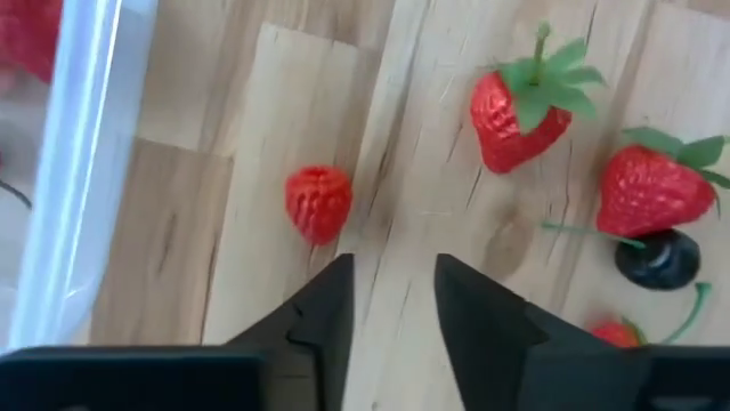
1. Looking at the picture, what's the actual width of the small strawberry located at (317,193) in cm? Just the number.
2.2
